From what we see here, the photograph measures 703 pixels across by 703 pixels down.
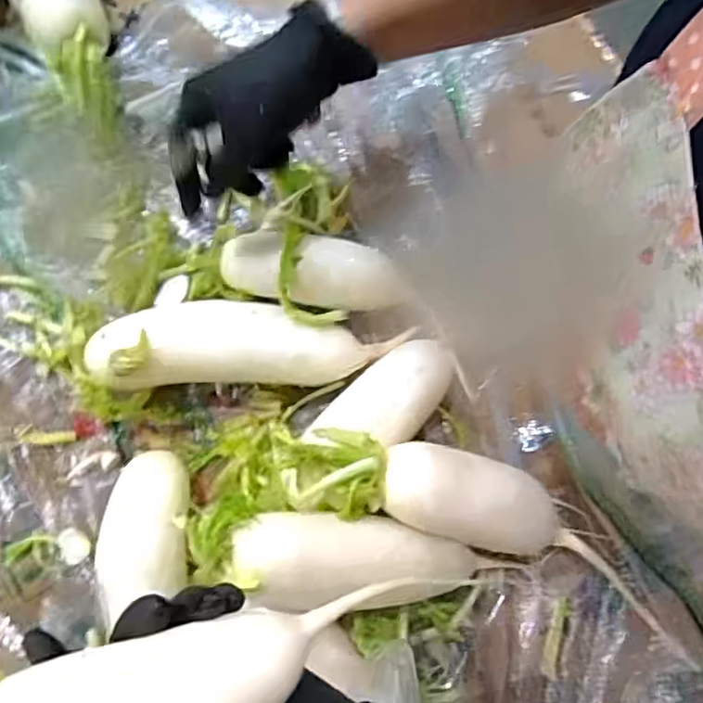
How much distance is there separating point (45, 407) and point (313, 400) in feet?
0.693

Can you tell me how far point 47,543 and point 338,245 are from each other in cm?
31.9

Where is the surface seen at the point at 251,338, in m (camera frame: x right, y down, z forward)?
(-0.070, -0.009, 0.463)

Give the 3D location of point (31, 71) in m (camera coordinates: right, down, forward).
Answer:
(-0.257, -0.225, 0.528)

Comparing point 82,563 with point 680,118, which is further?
point 82,563

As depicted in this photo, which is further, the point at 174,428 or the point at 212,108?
the point at 174,428

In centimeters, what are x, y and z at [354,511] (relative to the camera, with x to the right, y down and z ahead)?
(0.2, 10.7, 44.0)

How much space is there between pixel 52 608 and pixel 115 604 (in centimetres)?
10.5

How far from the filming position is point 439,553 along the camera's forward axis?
448mm

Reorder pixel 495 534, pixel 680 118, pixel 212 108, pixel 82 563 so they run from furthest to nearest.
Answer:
pixel 82 563 → pixel 495 534 → pixel 212 108 → pixel 680 118

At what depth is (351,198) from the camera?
0.503m

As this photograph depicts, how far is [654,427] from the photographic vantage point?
267mm

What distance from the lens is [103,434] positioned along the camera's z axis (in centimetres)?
51.7

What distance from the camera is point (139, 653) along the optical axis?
0.259 meters

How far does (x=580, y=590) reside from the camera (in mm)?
486

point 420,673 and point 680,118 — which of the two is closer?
point 680,118

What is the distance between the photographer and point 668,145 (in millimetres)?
239

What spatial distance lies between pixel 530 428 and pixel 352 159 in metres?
0.245

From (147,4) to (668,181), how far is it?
463 mm

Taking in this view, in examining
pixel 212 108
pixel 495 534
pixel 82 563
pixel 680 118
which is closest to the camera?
pixel 680 118

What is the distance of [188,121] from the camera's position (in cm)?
38.2

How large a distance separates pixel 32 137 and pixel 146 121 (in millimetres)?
96

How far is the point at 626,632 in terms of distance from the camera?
18.59 inches
